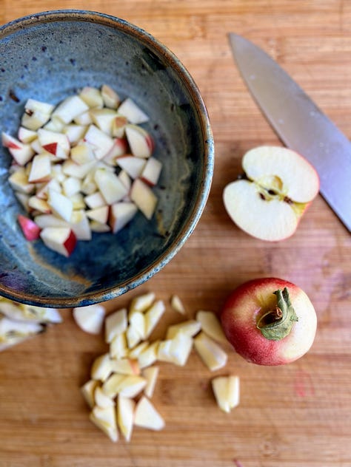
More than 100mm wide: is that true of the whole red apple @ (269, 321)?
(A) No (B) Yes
A
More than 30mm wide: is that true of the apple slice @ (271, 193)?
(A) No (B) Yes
B
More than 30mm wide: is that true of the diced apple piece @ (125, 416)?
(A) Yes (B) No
B
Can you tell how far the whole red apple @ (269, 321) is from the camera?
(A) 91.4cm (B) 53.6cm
B
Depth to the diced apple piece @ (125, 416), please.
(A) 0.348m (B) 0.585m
B
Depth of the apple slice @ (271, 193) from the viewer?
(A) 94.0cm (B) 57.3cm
B
